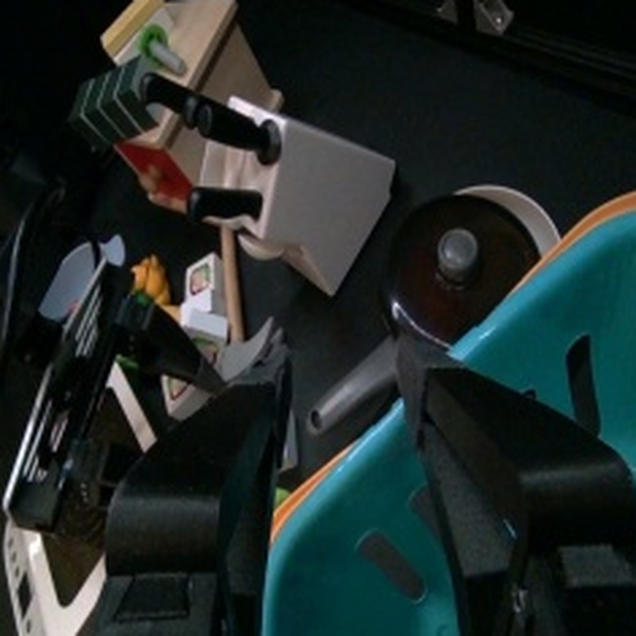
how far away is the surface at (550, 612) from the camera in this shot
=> About 6.6 cm
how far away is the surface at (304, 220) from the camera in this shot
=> About 34.9 cm
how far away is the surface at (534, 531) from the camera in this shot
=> About 7.0 cm
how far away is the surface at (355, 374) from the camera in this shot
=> About 34.0 cm
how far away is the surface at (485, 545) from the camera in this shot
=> About 10.4 cm
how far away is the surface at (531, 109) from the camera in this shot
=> About 38.3 cm
